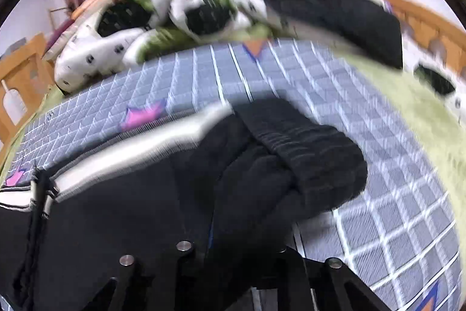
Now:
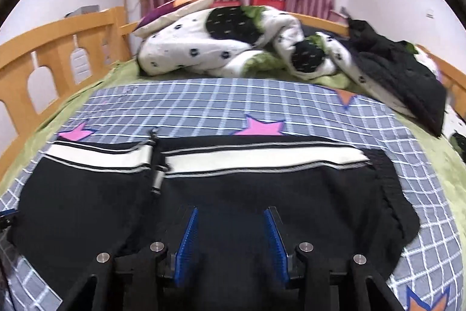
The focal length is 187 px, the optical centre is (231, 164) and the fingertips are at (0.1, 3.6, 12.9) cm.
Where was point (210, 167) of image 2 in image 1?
[78, 180]
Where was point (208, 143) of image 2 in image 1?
[74, 156]
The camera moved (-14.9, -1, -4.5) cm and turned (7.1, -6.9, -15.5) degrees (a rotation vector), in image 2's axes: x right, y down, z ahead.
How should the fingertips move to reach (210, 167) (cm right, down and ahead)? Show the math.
Same point in image 1: (78, 180)
Lens distortion: too large to triangulate
Estimated depth ~ 24.2 cm
Right of the camera = (x - centre x) * depth / focal length = (210 - 231) * 24.2 / 187 = -2.7 cm
Down from the camera = (y - centre y) * depth / focal length = (167 - 164) * 24.2 / 187 = 0.4 cm
Offset = (right, down, depth) - fingertips = (-2.7, 0.4, 24.2) - (0.1, 3.6, 12.9) = (-2.8, -3.2, 11.3) cm
Between the fingers? no
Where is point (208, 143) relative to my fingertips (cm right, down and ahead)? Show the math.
Same point in image 1: (74, 156)
Lens distortion: too large to triangulate
Estimated depth ~ 26.4 cm
Right of the camera = (x - centre x) * depth / focal length = (208 - 231) * 26.4 / 187 = -3.2 cm
Down from the camera = (y - centre y) * depth / focal length = (143 - 164) * 26.4 / 187 = -3.0 cm
Offset = (right, down, depth) - fingertips = (-3.2, -3.0, 26.4) - (0.1, 3.6, 12.9) = (-3.3, -6.6, 13.5) cm
Between the fingers? no
